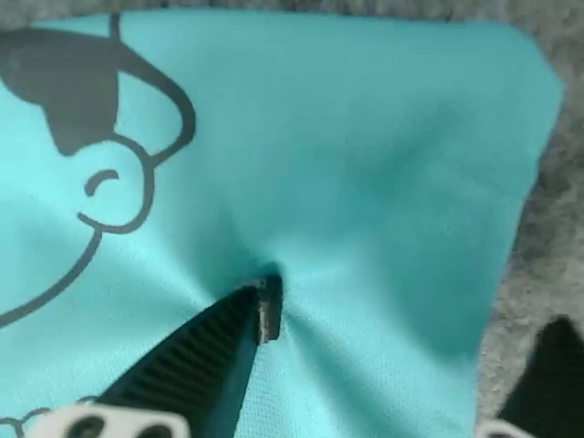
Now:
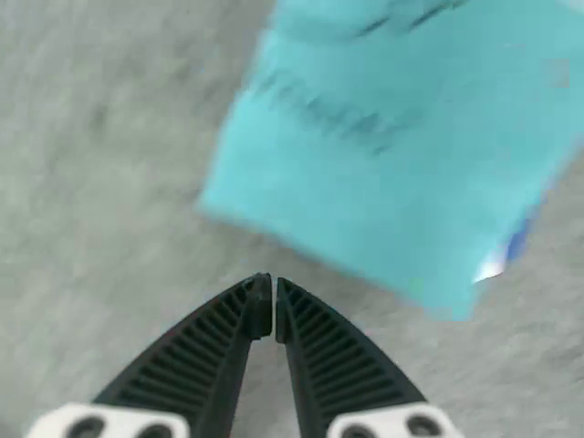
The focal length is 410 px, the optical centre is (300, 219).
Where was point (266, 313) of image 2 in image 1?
on the gripper
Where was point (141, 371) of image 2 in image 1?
on the gripper
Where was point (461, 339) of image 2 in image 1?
out of view
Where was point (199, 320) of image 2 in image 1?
on the gripper
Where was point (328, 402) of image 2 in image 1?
on the gripper
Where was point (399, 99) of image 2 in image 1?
out of view
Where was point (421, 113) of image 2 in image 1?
out of view
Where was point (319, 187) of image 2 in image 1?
out of view
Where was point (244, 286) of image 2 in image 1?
on the gripper
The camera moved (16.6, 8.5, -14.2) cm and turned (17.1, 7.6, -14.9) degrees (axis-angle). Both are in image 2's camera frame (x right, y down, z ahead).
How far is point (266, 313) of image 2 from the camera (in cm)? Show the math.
In image 1: it moves with the camera, so can't triangulate
Depth by eye ≈ 12.3 cm
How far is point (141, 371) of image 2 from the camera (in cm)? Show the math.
In image 1: it moves with the camera, so can't triangulate
Depth by eye ≈ 8.8 cm
